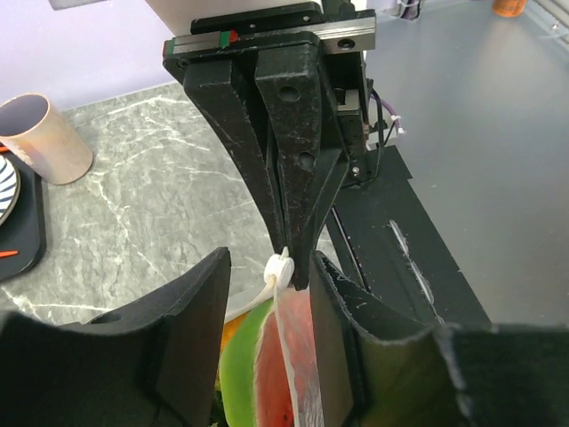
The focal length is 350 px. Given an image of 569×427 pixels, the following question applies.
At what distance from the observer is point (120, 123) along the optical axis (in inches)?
24.50

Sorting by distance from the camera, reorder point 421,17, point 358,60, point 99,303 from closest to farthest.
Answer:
point 358,60
point 99,303
point 421,17

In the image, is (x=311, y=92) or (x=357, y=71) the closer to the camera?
(x=311, y=92)

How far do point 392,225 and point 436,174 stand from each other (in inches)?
4.35

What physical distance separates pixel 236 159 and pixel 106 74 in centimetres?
65.5

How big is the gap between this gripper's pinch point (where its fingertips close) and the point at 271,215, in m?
0.025

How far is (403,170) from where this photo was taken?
515 mm

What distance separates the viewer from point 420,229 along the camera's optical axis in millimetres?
465

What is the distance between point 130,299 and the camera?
0.456 meters

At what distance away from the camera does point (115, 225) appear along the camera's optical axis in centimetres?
51.5

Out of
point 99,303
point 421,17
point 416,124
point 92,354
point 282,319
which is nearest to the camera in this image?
point 92,354

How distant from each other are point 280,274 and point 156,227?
0.385 m

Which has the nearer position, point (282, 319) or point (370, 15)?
point (370, 15)

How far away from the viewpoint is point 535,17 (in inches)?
26.26

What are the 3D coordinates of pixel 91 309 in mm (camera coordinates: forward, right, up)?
(453, -252, -123)

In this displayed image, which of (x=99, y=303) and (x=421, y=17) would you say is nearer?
(x=99, y=303)

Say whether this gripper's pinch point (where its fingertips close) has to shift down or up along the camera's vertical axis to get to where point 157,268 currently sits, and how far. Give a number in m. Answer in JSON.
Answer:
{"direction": "down", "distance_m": 0.054}

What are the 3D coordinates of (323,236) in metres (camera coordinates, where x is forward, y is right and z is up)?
(0.478, 0.055, -0.028)

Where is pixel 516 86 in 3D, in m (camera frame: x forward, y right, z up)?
(0.583, 0.395, 0.219)

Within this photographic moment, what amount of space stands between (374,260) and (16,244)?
20.42 inches

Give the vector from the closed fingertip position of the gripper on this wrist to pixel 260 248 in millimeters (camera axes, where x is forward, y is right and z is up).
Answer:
(326, -25, -27)

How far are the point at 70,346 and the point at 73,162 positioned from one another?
590 mm

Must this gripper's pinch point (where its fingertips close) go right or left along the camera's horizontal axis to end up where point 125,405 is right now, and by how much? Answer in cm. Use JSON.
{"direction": "left", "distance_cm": 2.1}

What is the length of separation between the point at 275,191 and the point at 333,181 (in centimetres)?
5.1

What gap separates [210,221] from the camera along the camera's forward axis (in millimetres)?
504

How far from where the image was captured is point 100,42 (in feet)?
2.020

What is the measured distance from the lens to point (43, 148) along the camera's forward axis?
49.2 centimetres
